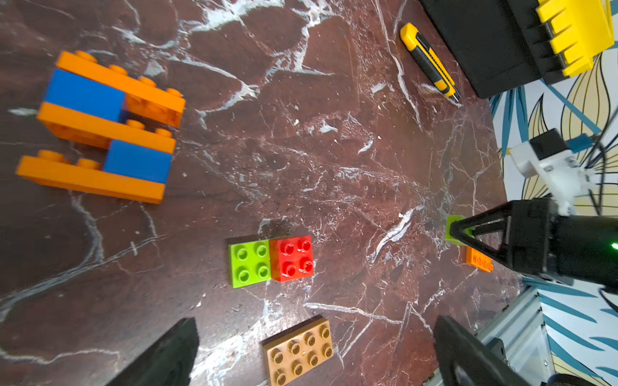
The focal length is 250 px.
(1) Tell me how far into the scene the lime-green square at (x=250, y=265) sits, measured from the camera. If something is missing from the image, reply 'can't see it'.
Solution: 20.4 centimetres
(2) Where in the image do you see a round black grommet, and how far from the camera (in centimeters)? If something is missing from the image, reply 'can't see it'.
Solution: can't see it
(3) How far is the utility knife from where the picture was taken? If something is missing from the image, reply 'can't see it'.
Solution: 38.1 centimetres
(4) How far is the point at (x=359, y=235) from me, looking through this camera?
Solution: 28.3 centimetres
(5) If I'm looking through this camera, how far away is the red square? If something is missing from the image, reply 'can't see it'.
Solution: 20.4 centimetres
